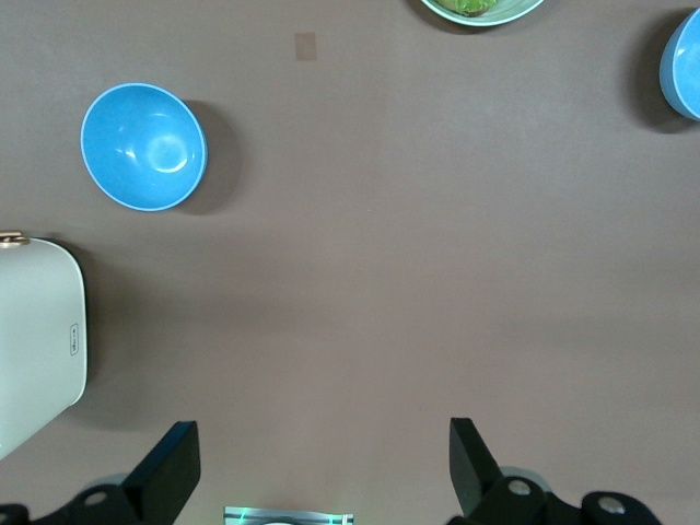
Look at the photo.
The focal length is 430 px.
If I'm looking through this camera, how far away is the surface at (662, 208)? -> Looks like 52.8 cm.
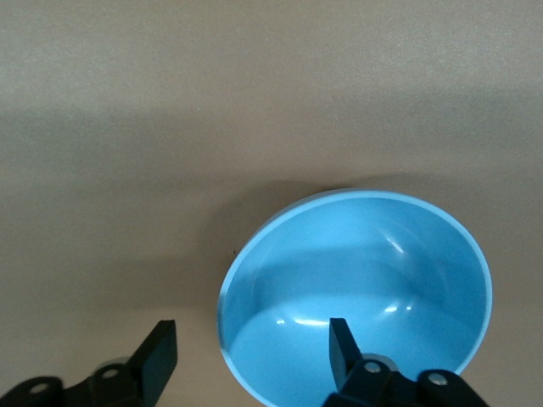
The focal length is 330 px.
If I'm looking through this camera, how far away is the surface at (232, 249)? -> Looks like 20.3 cm.
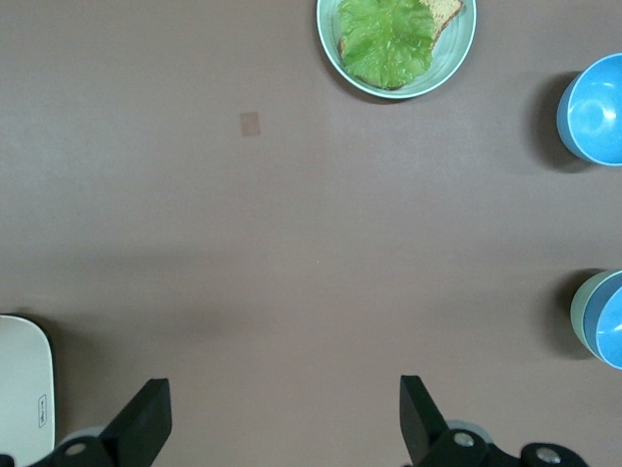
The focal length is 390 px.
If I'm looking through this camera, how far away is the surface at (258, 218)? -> Looks like 51.8 cm.
